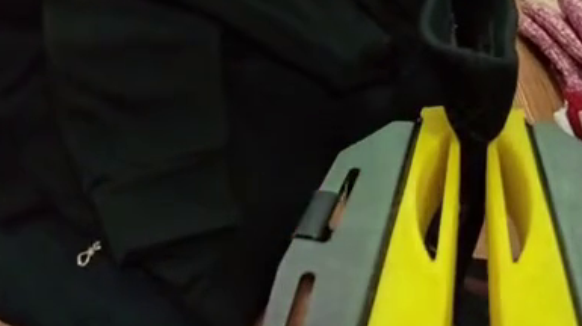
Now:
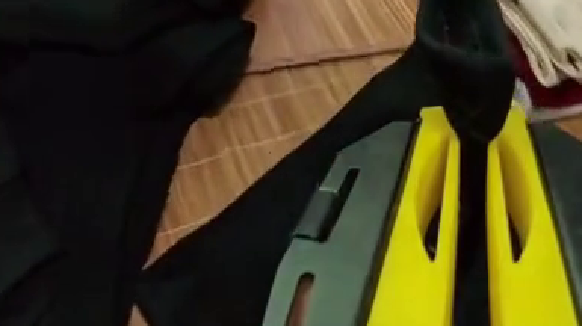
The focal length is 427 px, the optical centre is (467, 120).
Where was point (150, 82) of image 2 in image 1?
[348, 121]
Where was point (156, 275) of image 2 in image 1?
hidden
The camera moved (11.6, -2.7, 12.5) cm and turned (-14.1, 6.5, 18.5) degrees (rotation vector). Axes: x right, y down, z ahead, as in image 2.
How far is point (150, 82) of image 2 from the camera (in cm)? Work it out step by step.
In image 1: (348, 121)
Lens distortion: too large to triangulate
Depth ≈ 38.4 cm
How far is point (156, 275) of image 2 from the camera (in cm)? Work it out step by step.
In image 1: hidden, so can't triangulate
Depth ≈ 32.9 cm
